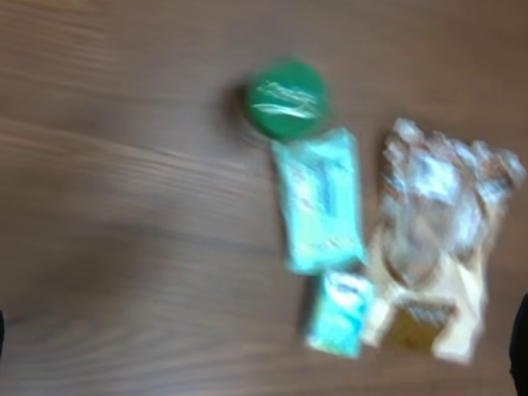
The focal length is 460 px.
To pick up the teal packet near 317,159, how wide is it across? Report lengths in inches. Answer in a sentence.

Measured across, the teal packet near 317,159 comes to 3.1in.

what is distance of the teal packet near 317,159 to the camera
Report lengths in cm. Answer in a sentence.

The estimated depth of the teal packet near 317,159 from the camera is 43.8cm.

